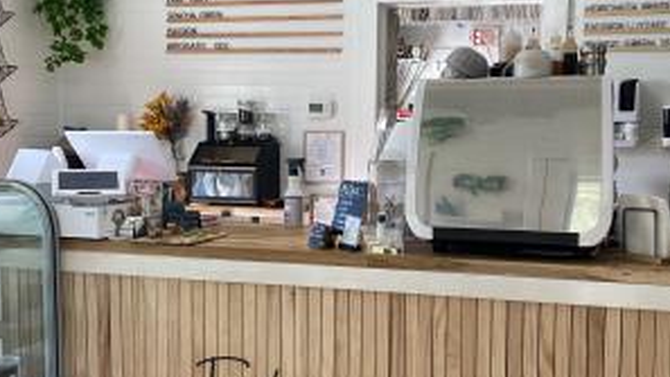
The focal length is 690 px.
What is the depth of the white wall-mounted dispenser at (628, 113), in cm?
358.2
